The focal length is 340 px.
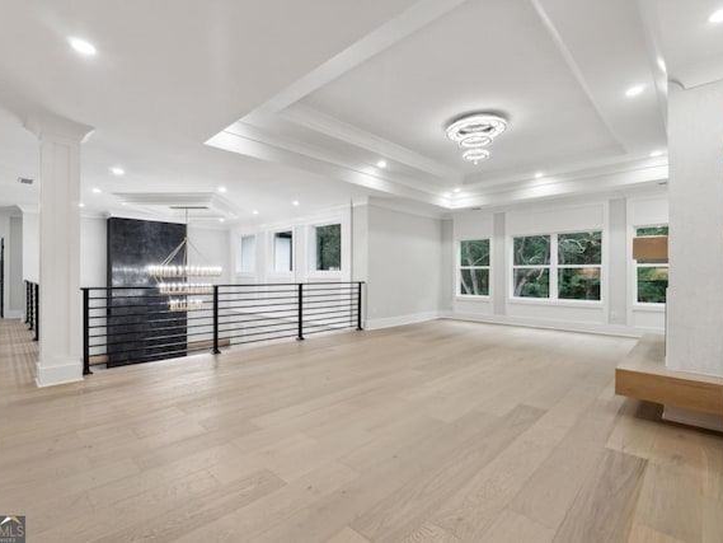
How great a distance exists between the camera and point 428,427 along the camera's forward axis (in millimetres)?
2386

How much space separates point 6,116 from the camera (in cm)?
305

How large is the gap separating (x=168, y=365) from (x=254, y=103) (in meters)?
2.91

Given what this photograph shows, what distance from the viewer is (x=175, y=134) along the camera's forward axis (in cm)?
351

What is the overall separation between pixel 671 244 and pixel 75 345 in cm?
518

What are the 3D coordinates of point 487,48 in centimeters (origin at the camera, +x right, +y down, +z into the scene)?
(102, -181, 283)

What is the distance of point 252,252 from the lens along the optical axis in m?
10.1

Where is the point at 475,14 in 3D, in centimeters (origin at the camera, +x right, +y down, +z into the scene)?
(81, -182, 246)

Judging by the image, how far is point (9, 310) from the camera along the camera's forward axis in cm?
752

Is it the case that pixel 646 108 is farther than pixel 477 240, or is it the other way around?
pixel 477 240

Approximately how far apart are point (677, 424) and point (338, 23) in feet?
11.5

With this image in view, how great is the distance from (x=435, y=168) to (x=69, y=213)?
5001mm

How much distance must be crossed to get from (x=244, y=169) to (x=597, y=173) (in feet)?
18.3

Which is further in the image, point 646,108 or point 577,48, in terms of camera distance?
point 646,108

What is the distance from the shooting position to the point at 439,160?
5.65 meters

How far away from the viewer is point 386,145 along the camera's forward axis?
4.83m

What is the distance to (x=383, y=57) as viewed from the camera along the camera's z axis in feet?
9.46

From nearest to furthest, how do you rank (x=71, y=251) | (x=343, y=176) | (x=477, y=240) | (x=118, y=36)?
(x=118, y=36)
(x=71, y=251)
(x=343, y=176)
(x=477, y=240)

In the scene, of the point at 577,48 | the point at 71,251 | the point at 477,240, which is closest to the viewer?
the point at 577,48

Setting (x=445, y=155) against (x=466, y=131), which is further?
(x=445, y=155)

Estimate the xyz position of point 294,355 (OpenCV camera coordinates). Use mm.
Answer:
(-872, 1076, 4372)

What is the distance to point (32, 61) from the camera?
2285mm

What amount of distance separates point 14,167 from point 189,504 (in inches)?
218
